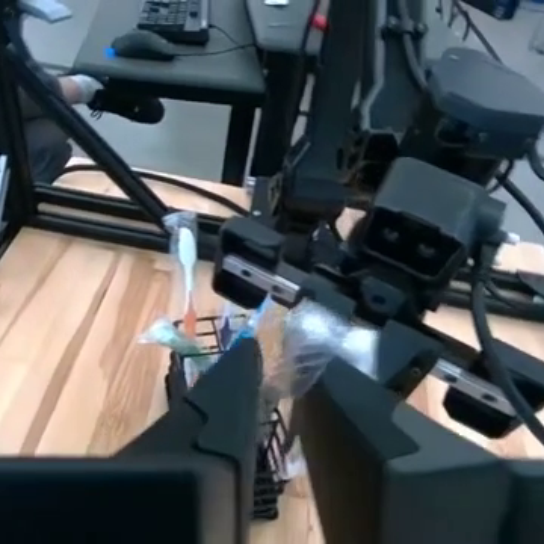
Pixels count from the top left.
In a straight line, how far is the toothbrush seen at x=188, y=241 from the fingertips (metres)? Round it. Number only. 0.31
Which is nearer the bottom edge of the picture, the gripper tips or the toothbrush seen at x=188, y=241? the gripper tips
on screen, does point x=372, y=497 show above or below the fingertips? below
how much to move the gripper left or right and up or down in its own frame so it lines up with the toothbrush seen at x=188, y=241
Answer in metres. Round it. left by 0.05 / down by 0.06
